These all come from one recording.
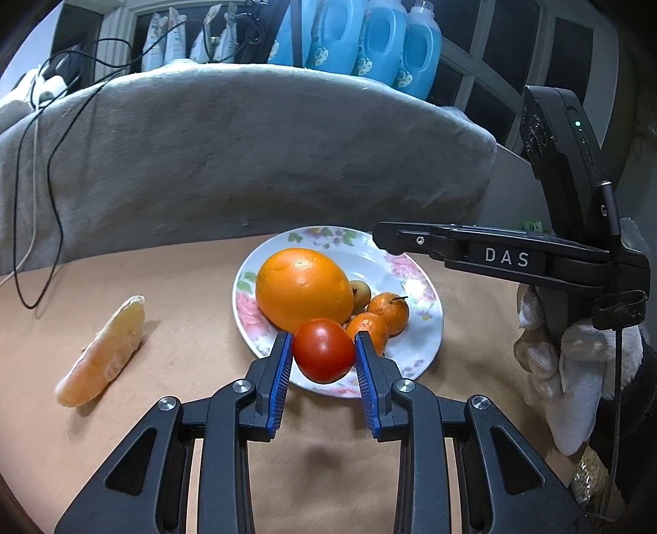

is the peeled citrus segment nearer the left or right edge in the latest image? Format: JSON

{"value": "left"}

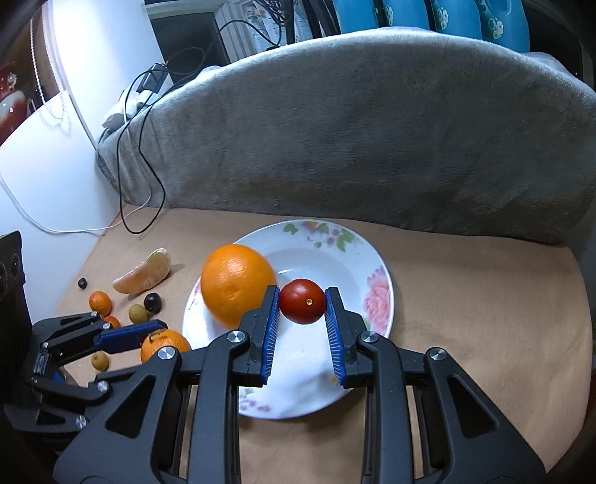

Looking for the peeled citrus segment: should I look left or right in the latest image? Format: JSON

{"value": "left"}

